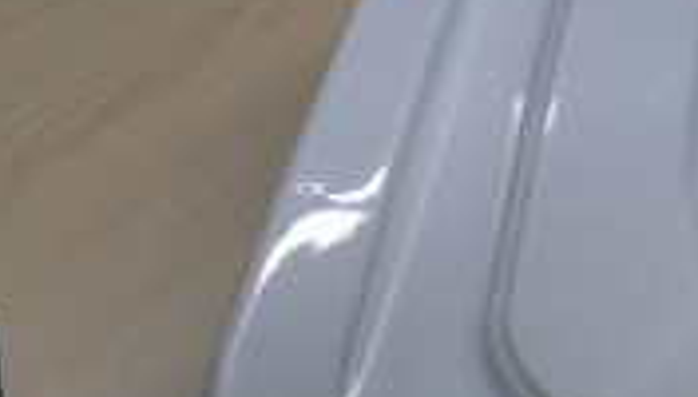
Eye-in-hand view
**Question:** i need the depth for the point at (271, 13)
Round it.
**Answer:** 36 cm

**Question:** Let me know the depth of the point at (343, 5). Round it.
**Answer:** 37 cm

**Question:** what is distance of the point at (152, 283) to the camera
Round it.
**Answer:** 28 cm

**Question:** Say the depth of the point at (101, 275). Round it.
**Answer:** 28 cm

